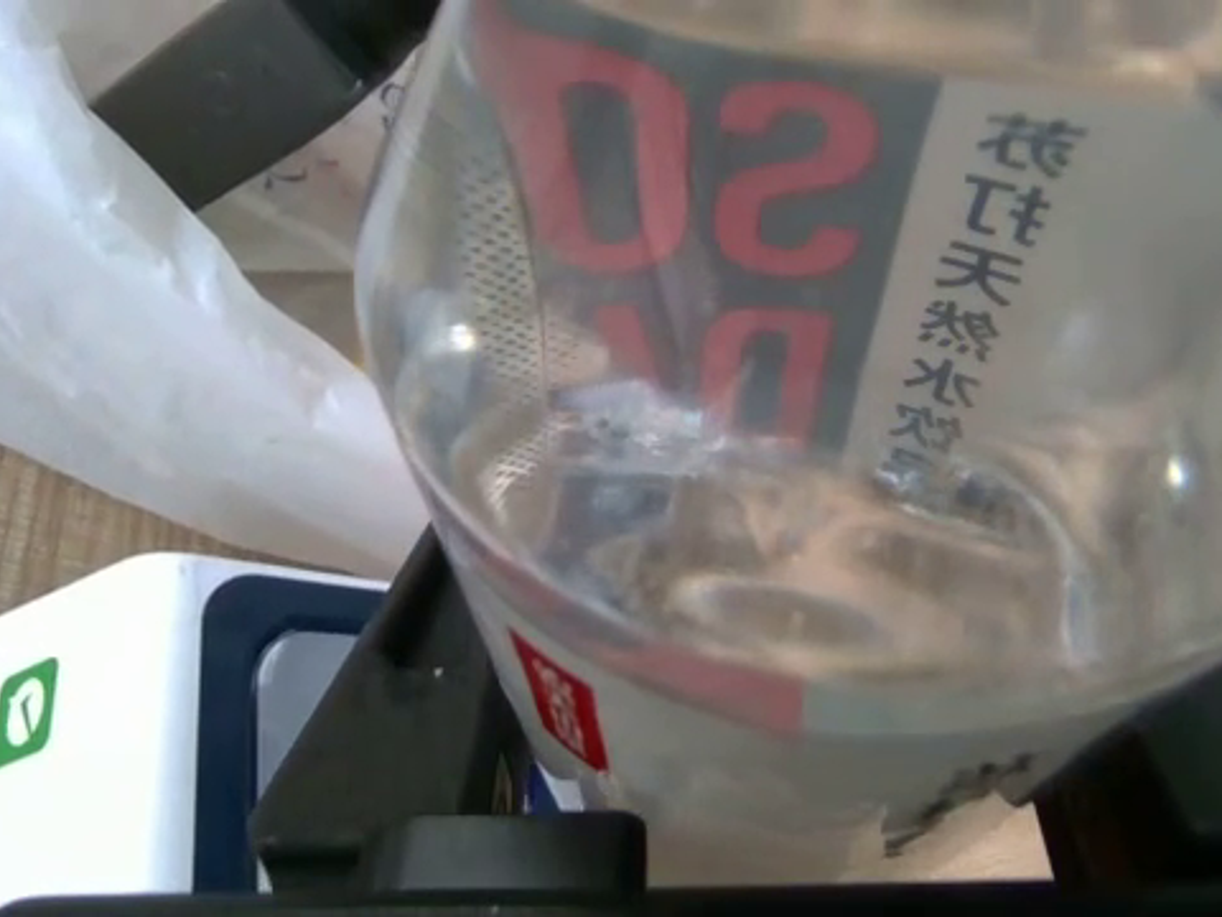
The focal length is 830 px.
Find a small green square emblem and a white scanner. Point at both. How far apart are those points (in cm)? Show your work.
Small green square emblem: pixel (21, 709), depth ≈ 15.0 cm
White scanner: pixel (120, 762), depth ≈ 13.6 cm
Offset in the image plane ≈ 2.8 cm
Depth offset = 15.0 - 13.6 = 1.4 cm
Distance = √(offset in the image plane² + depth offset²) = √(2.8² + 1.4²) = 3.1 cm
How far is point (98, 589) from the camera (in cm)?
15.5
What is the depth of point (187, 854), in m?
0.130
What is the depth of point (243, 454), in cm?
18.1
